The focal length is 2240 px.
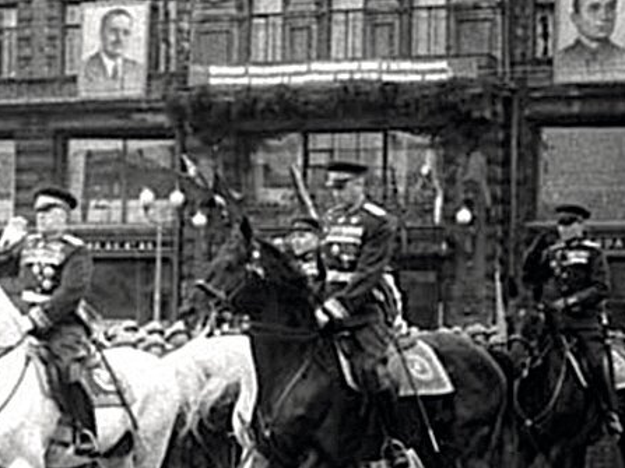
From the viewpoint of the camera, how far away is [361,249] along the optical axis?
15.4m

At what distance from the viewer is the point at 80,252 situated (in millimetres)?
15693

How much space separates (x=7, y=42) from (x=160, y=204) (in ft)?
23.7

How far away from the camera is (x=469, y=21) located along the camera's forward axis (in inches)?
2309

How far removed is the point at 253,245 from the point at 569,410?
439 cm

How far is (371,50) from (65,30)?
28.8 feet

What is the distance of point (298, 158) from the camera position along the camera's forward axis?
59443 mm

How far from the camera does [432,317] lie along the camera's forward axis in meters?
58.0

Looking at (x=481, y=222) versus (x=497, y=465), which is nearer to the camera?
(x=497, y=465)

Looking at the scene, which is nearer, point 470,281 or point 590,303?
point 590,303

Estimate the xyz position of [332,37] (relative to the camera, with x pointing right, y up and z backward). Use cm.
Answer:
(52, 527, -6036)

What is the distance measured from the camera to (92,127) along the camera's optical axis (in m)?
61.4

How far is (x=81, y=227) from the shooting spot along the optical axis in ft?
201

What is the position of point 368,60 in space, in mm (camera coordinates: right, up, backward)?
(1456, 4530, -59058)

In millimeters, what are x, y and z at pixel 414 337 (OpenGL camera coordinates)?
(704, -715, -15530)

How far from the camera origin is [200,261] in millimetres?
58881

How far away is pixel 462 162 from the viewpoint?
5771 cm

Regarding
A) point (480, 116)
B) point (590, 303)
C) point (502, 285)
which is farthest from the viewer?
point (480, 116)

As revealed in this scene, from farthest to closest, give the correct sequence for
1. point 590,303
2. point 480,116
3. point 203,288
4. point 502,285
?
point 480,116 → point 502,285 → point 590,303 → point 203,288

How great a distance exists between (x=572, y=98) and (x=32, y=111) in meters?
14.9

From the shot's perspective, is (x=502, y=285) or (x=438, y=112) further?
(x=438, y=112)

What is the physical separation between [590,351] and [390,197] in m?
40.1

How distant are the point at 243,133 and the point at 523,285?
135ft
